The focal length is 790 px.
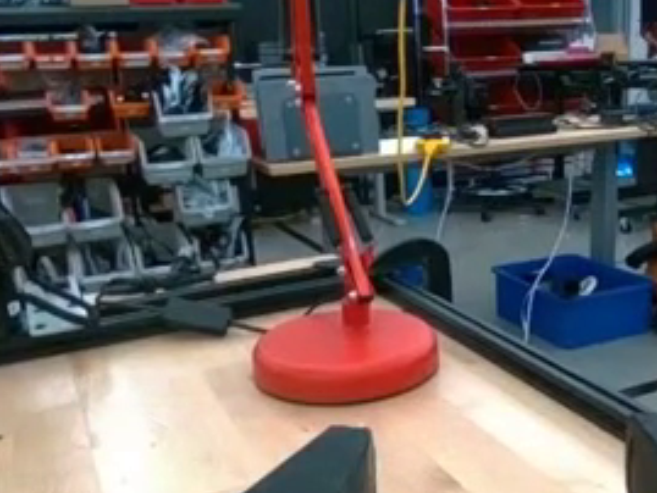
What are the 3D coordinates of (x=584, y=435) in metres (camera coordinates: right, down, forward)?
(0.160, 0.118, 0.466)

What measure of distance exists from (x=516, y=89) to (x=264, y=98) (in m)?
2.376

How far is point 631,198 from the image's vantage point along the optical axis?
361.0cm

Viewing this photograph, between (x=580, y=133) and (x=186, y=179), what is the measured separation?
1322 mm

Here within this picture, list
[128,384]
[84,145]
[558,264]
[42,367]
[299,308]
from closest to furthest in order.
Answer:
[128,384] → [42,367] → [299,308] → [84,145] → [558,264]

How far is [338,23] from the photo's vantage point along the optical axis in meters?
3.812

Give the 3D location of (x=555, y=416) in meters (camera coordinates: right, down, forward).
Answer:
(0.150, 0.112, 0.496)

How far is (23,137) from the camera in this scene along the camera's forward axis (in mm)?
2202

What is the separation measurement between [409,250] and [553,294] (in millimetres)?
1933

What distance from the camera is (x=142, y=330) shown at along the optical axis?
730 millimetres

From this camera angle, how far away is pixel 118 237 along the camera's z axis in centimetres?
223.6

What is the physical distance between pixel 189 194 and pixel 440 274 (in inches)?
59.69

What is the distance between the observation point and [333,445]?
0.090 meters

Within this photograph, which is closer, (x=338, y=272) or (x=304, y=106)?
(x=304, y=106)

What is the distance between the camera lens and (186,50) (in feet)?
7.216

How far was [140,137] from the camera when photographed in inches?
87.53

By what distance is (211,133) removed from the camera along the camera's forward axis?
223.9 centimetres

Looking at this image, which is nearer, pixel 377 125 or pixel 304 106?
pixel 304 106

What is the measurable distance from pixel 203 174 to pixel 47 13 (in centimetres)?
54.3

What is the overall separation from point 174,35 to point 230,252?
605mm

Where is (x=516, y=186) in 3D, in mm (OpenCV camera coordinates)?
(1108, -348, 4530)

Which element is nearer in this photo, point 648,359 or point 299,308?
point 299,308

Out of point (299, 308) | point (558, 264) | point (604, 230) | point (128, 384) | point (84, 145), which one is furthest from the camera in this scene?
point (604, 230)
